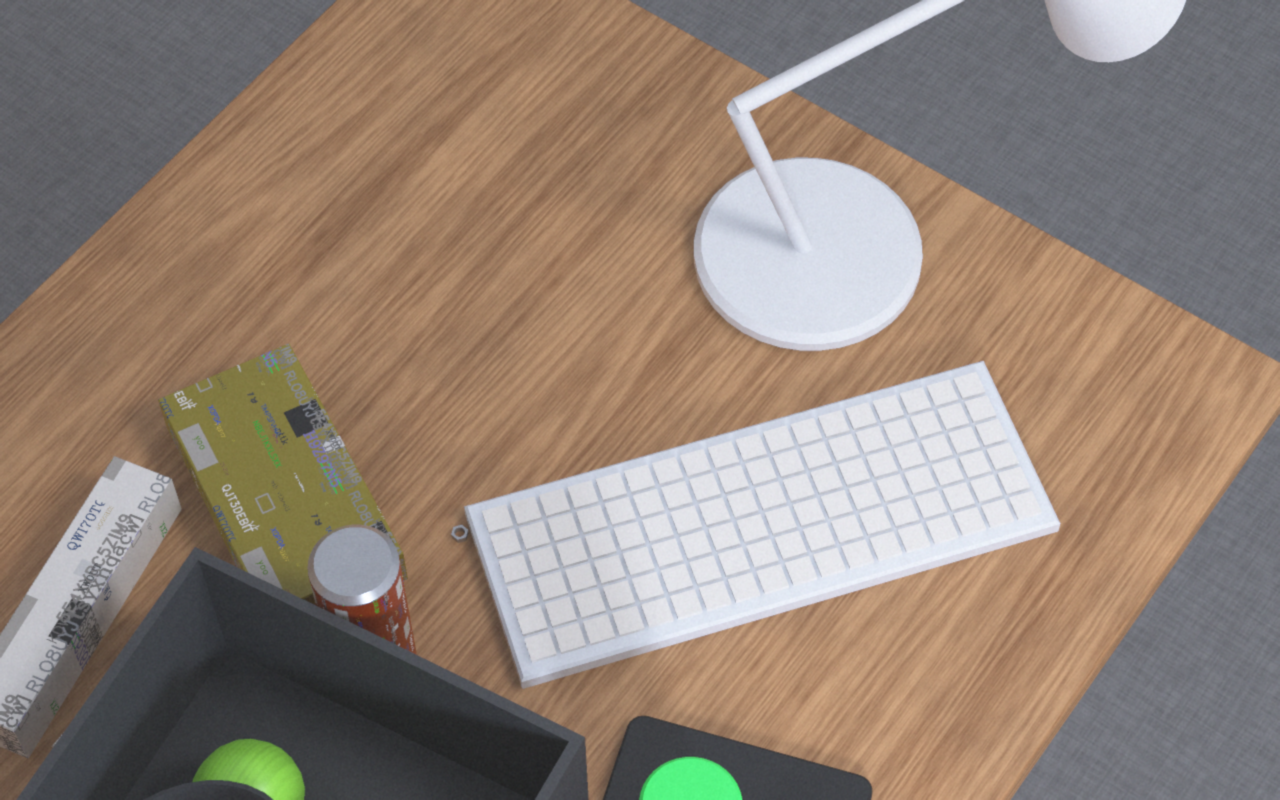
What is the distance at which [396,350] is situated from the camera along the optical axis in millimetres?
1664

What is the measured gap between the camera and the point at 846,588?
1557 millimetres

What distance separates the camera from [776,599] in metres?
1.55

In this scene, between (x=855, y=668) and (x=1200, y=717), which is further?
(x=1200, y=717)

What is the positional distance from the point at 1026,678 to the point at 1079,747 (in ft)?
3.25

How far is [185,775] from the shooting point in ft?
4.92

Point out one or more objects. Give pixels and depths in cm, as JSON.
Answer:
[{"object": "box", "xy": [79, 597], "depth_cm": 152.1}]

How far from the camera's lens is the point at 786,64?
2.96 metres

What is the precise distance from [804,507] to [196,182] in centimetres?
49.8

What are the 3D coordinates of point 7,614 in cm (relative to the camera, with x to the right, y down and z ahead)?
(-39.9, 13.5, 156.1)

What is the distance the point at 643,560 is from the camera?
5.118ft

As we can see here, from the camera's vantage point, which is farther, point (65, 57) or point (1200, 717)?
point (65, 57)

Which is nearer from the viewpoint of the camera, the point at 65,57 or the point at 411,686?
the point at 411,686

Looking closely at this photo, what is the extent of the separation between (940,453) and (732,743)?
0.24m

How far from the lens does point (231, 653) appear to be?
1.54m

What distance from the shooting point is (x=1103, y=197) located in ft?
9.35

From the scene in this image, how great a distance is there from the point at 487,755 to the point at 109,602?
0.27 m

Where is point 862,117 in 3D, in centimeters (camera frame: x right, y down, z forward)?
(26.2, -33.2, 291.4)
